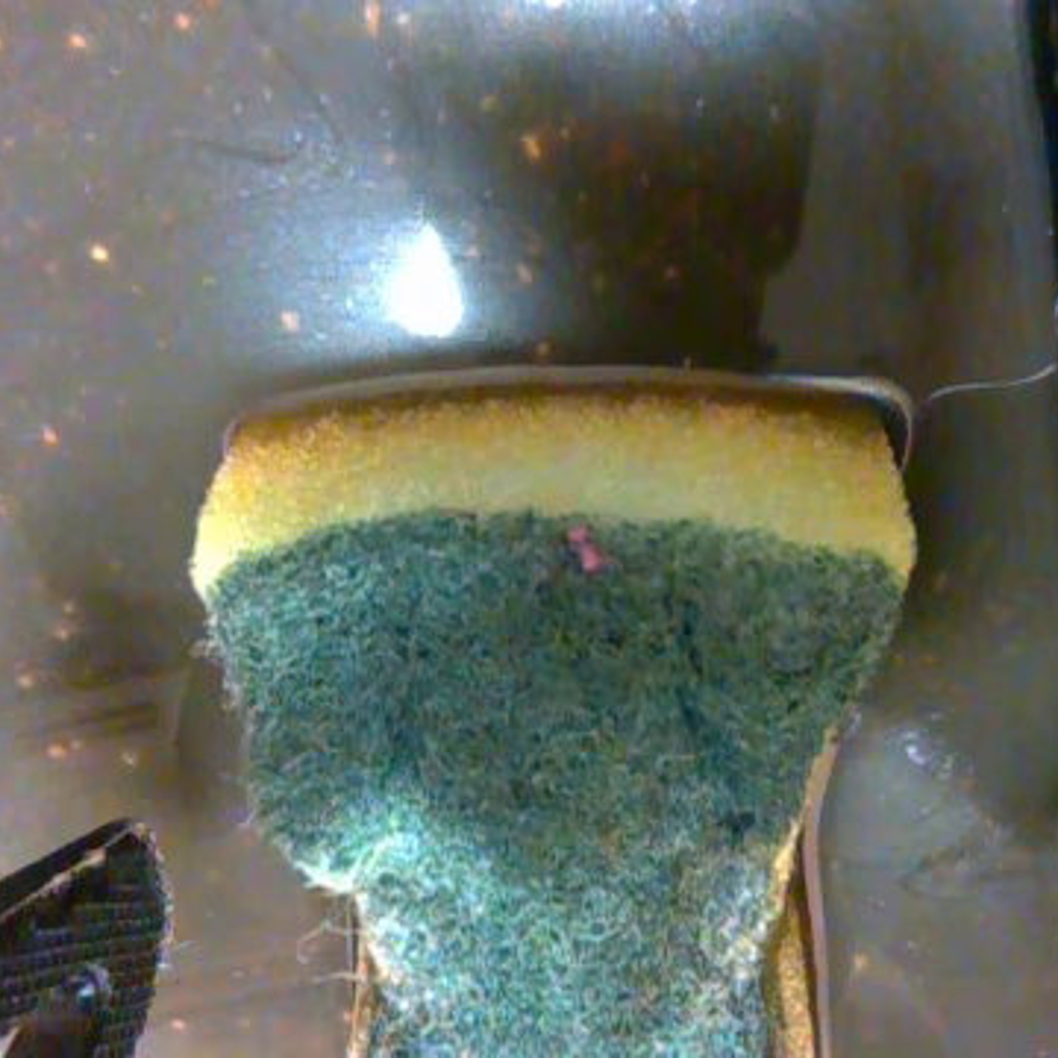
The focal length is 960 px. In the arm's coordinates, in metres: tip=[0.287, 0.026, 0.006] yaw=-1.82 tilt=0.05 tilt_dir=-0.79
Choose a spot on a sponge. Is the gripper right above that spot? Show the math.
Sponge: pixel (553, 674)
Where the gripper would land: (615, 875)
Offset right in the picture ≈ -0.005 m
Offset up in the picture ≈ 0.029 m
Picture right, in the arm's axes = (cos(yaw), sin(yaw)) = (cos(-1.82), sin(-1.82)) = (-0.247, -0.969)
Picture up, in the arm's axes = (-sin(yaw), cos(yaw)) = (0.969, -0.247)
Move = offset right × picture right + offset up × picture up = -0.005 × (-0.247, -0.969) + 0.029 × (0.969, -0.247) = (0.029, -0.002) m
New position = tip + move = (0.287, 0.026) + (0.029, -0.002) = (0.316, 0.024) m
Distance to move = √(0.029² + (-0.002)²) = 0.029 m
Lined up (within 0.02 m)? 0.029 ≥ 0.02, so no
